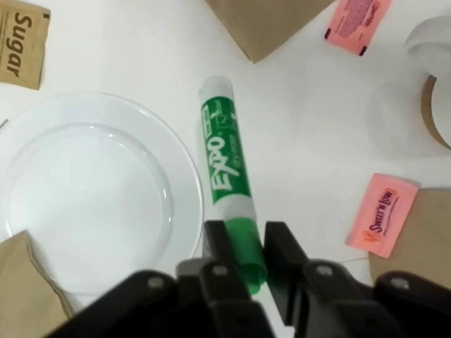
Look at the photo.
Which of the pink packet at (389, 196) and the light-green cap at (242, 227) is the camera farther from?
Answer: The pink packet.
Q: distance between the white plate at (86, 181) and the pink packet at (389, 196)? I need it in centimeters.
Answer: 24.0 cm.
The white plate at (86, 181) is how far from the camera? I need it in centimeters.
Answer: 35.7 cm.
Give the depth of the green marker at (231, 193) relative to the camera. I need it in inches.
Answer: 7.4 in.
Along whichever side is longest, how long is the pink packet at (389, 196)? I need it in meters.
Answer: 0.062 m.
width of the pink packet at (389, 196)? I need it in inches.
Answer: 1.4 in.
